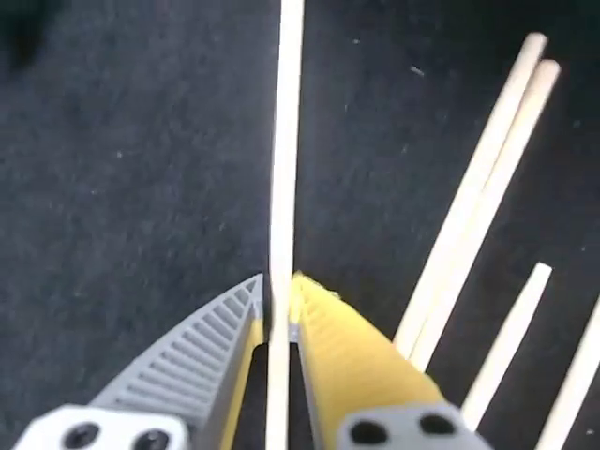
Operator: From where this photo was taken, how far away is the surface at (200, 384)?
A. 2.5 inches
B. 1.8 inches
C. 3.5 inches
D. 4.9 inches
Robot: C
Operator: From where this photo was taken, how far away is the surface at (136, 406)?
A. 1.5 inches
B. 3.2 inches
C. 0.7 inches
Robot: B
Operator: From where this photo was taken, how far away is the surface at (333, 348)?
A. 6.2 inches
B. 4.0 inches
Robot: B
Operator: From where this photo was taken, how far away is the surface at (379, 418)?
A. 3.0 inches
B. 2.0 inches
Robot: A
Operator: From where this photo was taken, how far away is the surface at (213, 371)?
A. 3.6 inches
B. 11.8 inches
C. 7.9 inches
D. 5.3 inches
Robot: A
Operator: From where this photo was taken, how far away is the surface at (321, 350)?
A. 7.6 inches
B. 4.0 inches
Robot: B
